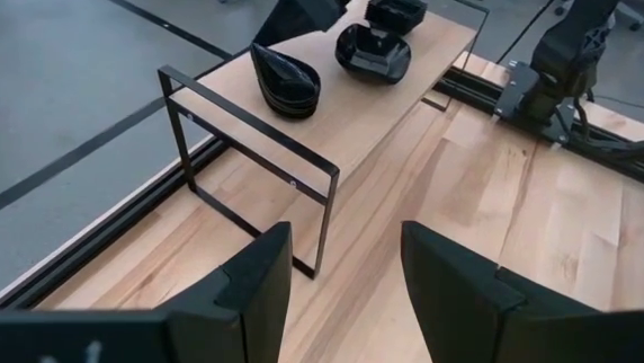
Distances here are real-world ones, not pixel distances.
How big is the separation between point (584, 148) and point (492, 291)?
2.244 feet

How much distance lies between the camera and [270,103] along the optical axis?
362mm

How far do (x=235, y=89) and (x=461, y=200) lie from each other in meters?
0.342

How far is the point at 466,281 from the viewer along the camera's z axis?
69 millimetres

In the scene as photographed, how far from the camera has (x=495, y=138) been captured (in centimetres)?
61.9

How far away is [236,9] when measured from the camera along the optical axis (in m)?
2.445

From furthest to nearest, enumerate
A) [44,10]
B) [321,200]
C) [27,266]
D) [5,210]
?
1. [44,10]
2. [5,210]
3. [27,266]
4. [321,200]

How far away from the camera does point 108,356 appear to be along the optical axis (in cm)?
3.5

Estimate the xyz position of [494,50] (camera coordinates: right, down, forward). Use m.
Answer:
(1.213, -0.923, 2.556)

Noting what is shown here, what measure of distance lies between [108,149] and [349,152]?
1.520 meters

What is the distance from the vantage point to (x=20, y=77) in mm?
1742

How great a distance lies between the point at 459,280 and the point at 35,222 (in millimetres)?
1613

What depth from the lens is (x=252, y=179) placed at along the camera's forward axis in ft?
1.628

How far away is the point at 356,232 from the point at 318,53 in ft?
0.745

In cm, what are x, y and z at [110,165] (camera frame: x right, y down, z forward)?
(-87.4, -6.8, 148.2)

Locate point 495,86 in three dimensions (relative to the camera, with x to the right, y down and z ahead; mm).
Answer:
(327, -179, 686)

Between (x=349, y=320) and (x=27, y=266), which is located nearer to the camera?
(x=349, y=320)

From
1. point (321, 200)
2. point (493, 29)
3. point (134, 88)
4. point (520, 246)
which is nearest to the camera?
point (321, 200)

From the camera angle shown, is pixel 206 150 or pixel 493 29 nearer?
pixel 206 150

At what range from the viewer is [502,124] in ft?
2.115

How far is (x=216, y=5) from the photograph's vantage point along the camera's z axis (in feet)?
8.026

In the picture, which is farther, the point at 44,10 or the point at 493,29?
the point at 493,29
